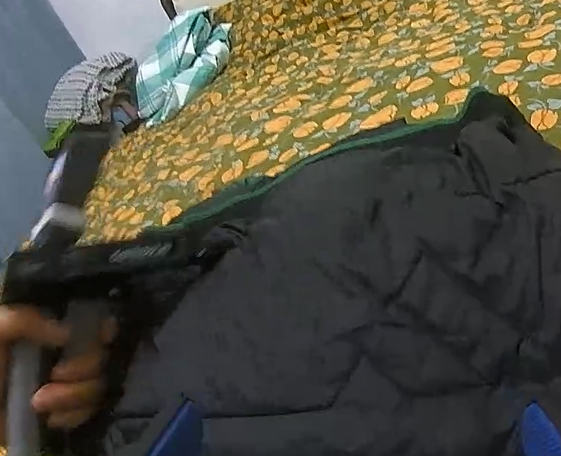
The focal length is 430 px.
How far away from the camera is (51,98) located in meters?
2.202

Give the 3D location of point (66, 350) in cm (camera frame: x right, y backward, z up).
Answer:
(-13.7, -23.9, -7.0)

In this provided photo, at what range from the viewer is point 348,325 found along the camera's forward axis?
0.579 ft

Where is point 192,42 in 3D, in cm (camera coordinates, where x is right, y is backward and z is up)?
(-36.8, -157.4, 72.7)

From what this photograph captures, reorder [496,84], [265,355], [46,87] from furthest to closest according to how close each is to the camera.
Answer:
1. [46,87]
2. [496,84]
3. [265,355]

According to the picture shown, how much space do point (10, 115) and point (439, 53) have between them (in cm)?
211.4

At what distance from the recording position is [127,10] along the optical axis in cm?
211.2

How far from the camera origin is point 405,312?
167mm

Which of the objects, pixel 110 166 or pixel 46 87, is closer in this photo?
pixel 110 166

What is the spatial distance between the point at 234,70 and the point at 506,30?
1.012 meters

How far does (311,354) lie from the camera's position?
0.177 m

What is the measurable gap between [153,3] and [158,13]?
2.58 inches

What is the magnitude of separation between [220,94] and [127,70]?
4.718 feet

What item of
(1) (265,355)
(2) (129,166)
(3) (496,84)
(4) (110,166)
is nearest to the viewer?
(1) (265,355)

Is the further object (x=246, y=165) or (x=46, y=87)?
(x=46, y=87)

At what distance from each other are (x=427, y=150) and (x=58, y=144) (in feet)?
7.366

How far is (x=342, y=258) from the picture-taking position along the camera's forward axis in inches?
8.26

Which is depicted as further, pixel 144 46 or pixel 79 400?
pixel 144 46

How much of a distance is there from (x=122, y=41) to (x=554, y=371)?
104.48 inches

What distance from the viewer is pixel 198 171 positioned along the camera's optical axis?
0.710m

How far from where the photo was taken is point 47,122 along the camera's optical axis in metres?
2.195

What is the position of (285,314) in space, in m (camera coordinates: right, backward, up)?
(0.002, -0.202, -0.040)

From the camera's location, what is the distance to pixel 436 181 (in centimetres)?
21.8
